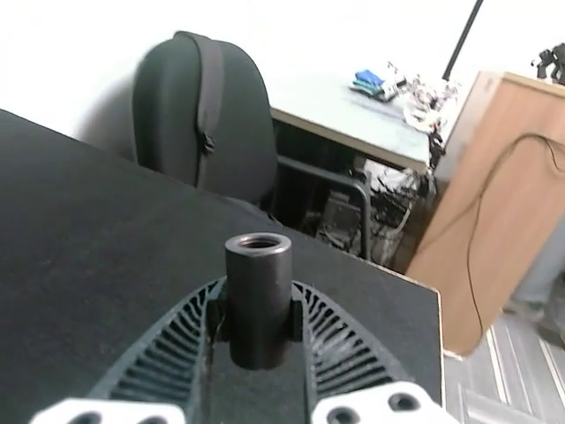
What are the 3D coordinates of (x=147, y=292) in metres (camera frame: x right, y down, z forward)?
(-0.097, 0.065, 0.300)

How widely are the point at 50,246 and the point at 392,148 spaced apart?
70.1 cm

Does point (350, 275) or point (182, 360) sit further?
point (350, 275)

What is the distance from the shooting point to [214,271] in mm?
340

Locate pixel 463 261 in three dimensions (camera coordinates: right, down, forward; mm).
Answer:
(530, 156, 1146)

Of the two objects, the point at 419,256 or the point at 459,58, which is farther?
the point at 459,58

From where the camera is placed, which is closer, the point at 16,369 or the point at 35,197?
the point at 16,369

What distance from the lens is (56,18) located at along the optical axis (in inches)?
22.30

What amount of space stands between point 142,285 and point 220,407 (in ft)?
0.364

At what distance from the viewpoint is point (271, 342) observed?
0.117 m

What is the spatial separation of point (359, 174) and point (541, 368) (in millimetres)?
912

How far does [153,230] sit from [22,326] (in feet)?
0.433

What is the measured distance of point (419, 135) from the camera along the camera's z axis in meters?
1.003

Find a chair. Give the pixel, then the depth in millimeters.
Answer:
(203, 115), 586 millimeters

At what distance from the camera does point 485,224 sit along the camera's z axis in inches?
42.90

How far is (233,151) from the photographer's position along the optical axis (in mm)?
677

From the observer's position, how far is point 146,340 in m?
0.094

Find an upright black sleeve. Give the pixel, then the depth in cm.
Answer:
(258,291), 11.1 cm

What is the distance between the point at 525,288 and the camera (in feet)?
5.048
